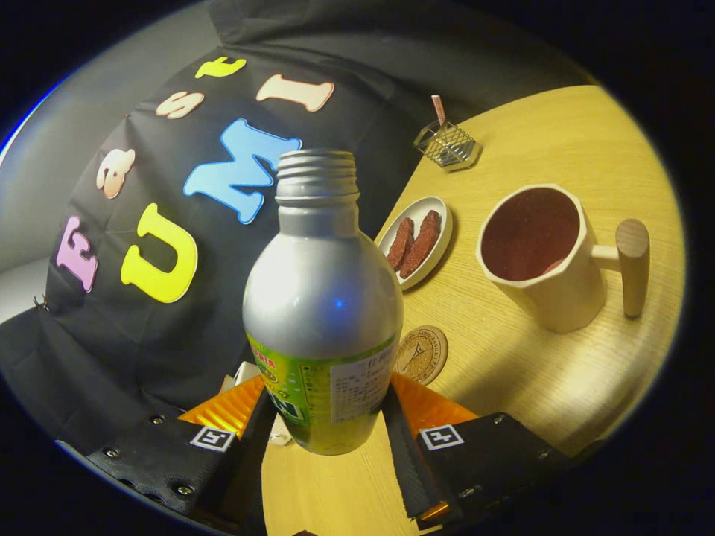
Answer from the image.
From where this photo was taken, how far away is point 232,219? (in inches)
24.5

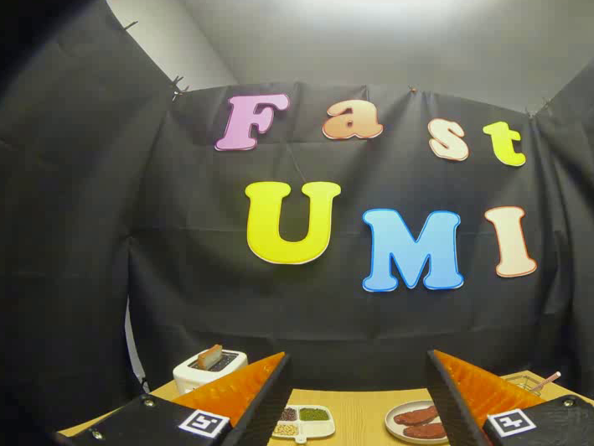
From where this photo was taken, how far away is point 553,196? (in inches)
28.9

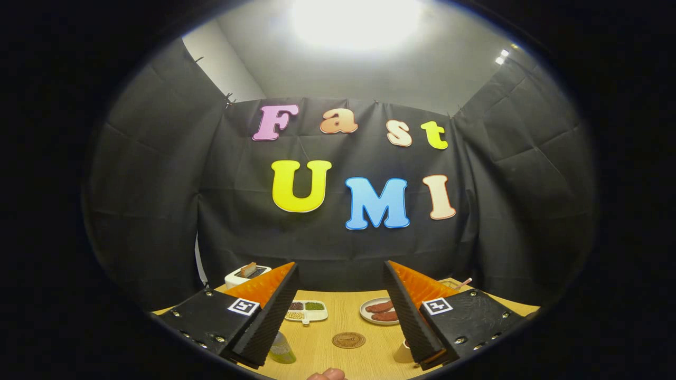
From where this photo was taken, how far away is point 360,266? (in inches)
30.3

